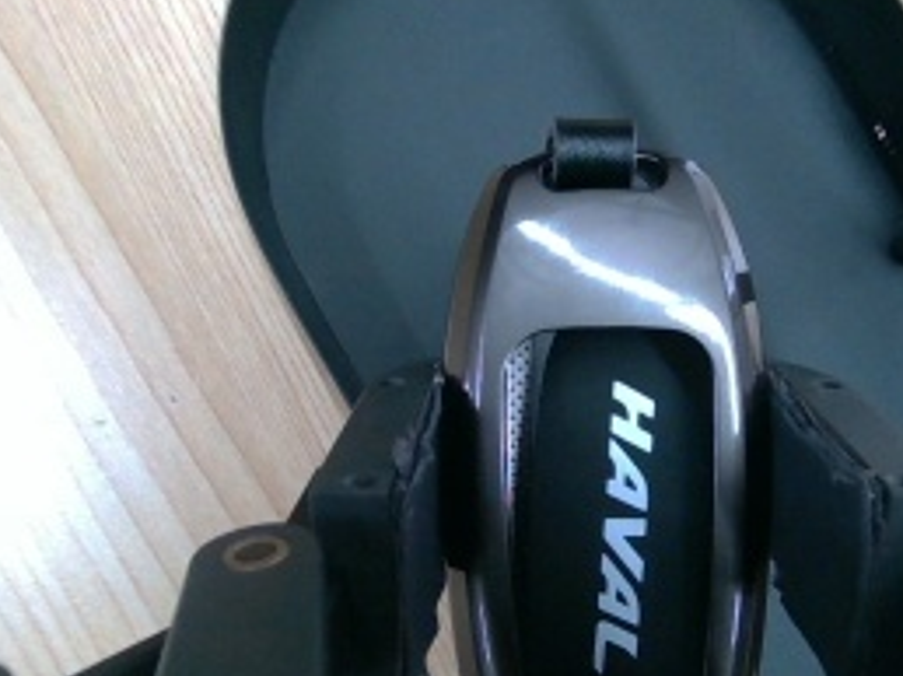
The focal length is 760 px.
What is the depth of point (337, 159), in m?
0.192
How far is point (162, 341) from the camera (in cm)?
18.8
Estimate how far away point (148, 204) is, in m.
0.189
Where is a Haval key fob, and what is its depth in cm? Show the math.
Location: (603, 338)
Endpoints: (472, 461), (745, 456)
Size in the image = √((745 − 472)² + (461 − 456)²) = 273 px
Actual size ≈ 3.1 cm
Distance from the camera = focal length × actual size ÷ size in the image = 760 × 3.1 ÷ 273 = 8.6 cm
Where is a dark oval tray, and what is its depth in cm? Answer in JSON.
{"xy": [407, 64], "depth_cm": 19.4}
